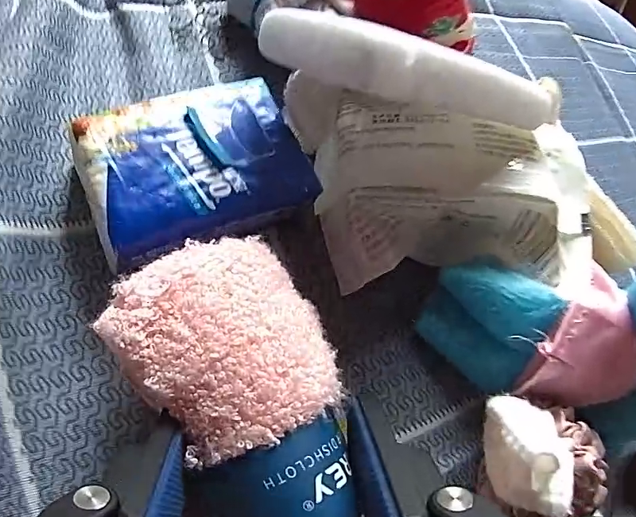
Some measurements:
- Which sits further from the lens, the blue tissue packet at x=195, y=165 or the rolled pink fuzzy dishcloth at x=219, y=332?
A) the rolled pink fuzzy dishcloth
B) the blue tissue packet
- B
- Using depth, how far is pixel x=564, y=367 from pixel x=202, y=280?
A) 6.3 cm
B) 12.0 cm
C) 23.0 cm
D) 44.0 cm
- B
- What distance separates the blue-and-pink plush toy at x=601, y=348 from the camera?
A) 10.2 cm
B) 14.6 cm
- B
